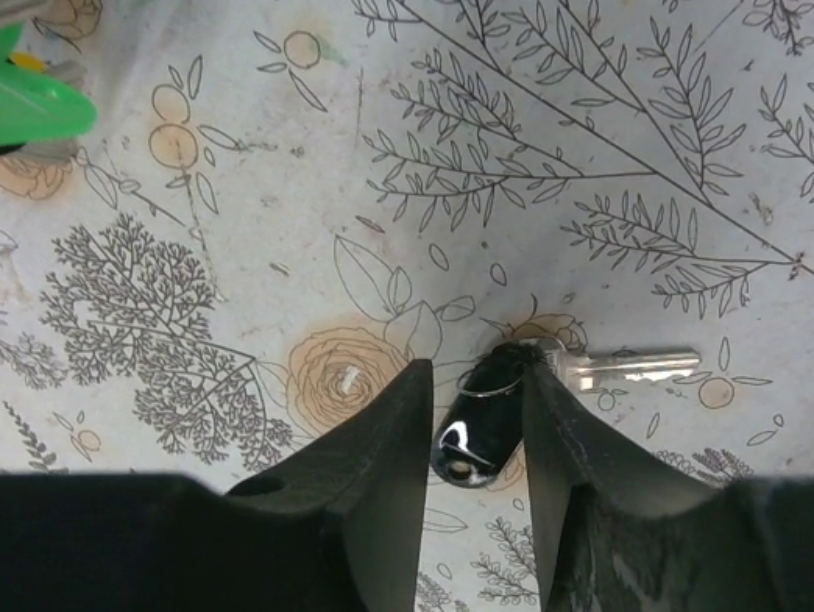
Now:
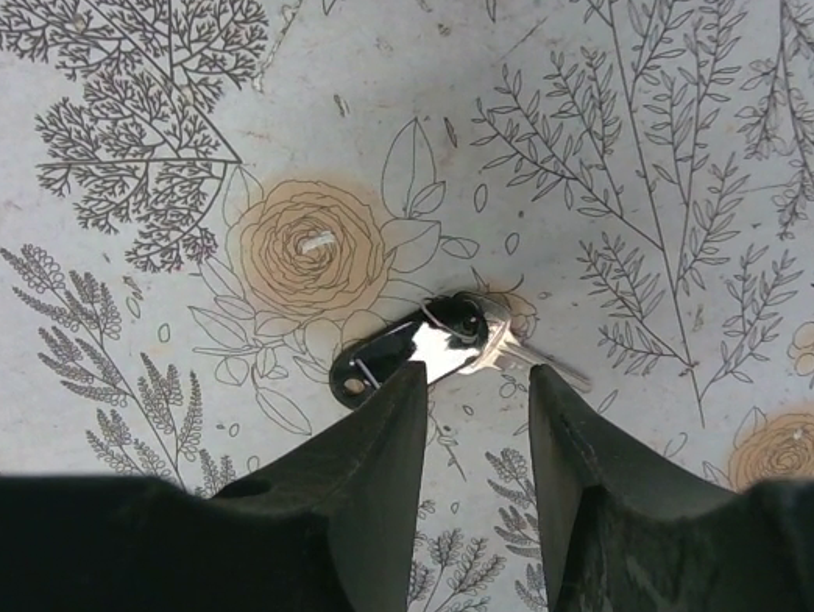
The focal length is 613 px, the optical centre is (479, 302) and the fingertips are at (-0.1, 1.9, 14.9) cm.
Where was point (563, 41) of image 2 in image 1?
[392, 73]
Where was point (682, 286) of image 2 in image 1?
[711, 191]
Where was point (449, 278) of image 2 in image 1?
[470, 340]
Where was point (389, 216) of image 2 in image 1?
[381, 324]
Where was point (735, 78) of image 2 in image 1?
out of view
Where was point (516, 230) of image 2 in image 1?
[493, 260]
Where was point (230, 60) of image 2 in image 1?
[192, 294]
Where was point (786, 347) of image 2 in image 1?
out of view
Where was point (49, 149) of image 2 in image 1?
[154, 427]
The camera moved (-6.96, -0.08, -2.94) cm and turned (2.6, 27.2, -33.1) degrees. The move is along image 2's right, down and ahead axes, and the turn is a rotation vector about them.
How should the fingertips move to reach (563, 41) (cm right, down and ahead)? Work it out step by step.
In image 1: (392, 73)
Lens distortion: small
Without the rotation = (392, 73) rotated by (-2.6, -27.2, 33.1) degrees = (236, -26)
Disparity in x = 236 − 563 = -327 px
Pixels from centre = 236 − 479 = -243 px
Depth = (focal length × move right − pixels from centre × move ahead) / disparity = (613 × (-6.96) − (-243) × (-2.94)) / (-327) = (-4266.48 − 714.42) / (-327) = -4980.9 / (-327) = 15.2 cm
Right of the camera = (x − centre x) × depth / focal length = (563 − 479) × 15.2 / 613 = 2.1 cm
Down from the camera = (y − centre y) × depth / focal length = (41 − 302) × 15.2 / 613 = -6.5 cm
From the fingertips = (right, down, depth) − fingertips = (2.1, -6.5, 15.2) − (-0.1, 1.9, 14.9) = (2.2, -8.4, 0.3) cm
Between the fingers? no
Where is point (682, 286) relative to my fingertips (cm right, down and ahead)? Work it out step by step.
In image 1: (711, 191)
Lens distortion: small
Without the rotation = (711, 191) rotated by (-2.6, -27.2, 33.1) degrees = (437, 280)
Disparity in x = 437 − 682 = -245 px
Pixels from centre = 437 − 479 = -42 px
Depth = (focal length × move right − pixels from centre × move ahead) / disparity = (613 × (-6.96) − (-42) × (-2.94)) / (-245) = (-4266.48 − 123.48) / (-245) = -4389.96 / (-245) = 17.9 cm
Right of the camera = (x − centre x) × depth / focal length = (682 − 479) × 17.9 / 613 = 5.9 cm
Down from the camera = (y − centre y) × depth / focal length = (286 − 302) × 17.9 / 613 = -0.5 cm
From the fingertips = (right, down, depth) − fingertips = (5.9, -0.5, 17.9) − (-0.1, 1.9, 14.9) = (6.0, -2.4, 3.0) cm
Between the fingers? no
